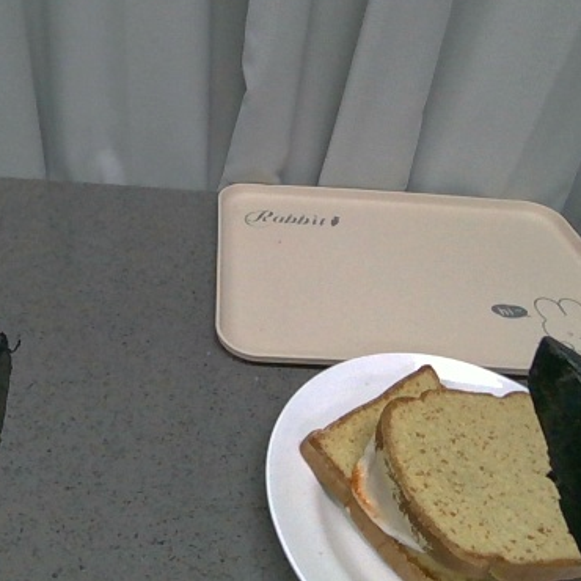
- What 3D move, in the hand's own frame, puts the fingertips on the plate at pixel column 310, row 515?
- right by 49 millimetres, down by 248 millimetres, forward by 151 millimetres
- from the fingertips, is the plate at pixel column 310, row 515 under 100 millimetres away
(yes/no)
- no
